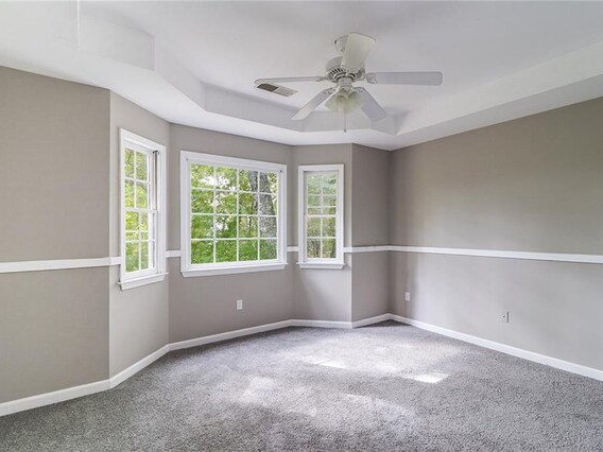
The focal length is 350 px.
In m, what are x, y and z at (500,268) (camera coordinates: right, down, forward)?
(2.14, 0.46, 3.70)

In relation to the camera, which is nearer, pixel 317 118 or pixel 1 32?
pixel 1 32

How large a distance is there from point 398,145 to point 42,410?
4563 mm

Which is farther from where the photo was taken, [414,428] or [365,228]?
[365,228]

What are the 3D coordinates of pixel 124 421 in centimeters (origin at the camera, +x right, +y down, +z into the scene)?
(-120, 133, 238)

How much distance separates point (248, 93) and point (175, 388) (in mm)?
2771

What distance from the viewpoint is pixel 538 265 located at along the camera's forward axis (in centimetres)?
337

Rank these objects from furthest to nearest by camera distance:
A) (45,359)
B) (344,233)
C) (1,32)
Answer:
(344,233)
(45,359)
(1,32)

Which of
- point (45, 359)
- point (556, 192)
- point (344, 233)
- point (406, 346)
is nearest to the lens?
point (45, 359)

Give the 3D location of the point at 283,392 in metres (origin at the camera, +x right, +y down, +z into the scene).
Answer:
(-0.14, 1.33, 2.78)

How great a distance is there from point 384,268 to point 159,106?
348 centimetres

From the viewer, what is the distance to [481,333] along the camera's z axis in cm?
386

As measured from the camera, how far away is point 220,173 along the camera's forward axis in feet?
13.7

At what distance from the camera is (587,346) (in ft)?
9.91

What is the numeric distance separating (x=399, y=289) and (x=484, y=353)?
4.76 feet

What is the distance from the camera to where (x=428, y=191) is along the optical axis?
4.50m

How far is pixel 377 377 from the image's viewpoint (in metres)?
3.04

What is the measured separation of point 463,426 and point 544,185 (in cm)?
240

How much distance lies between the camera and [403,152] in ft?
15.8

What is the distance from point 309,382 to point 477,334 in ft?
7.04

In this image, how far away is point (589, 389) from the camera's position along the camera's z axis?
2.76 metres

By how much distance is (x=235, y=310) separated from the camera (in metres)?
4.19
